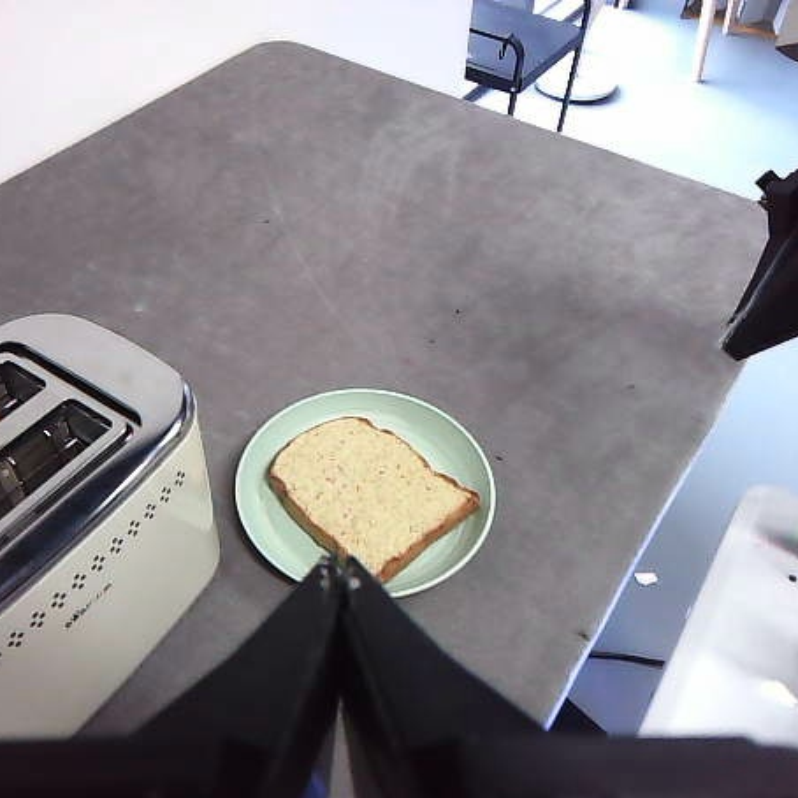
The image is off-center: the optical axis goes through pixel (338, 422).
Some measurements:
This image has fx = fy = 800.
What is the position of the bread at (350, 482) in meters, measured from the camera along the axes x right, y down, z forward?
[0.010, 0.048, 0.635]
